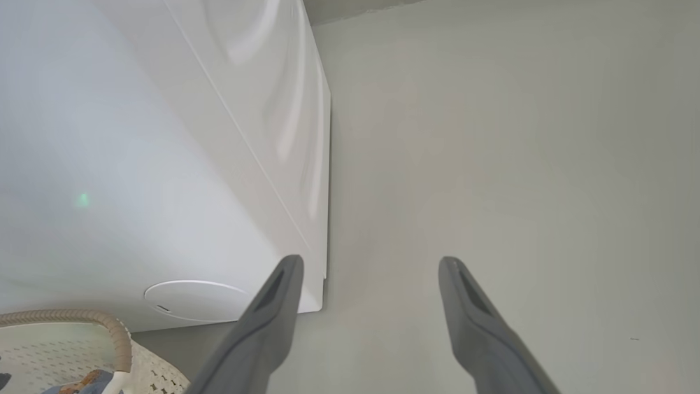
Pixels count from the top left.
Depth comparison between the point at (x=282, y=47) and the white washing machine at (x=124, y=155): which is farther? point at (x=282, y=47)
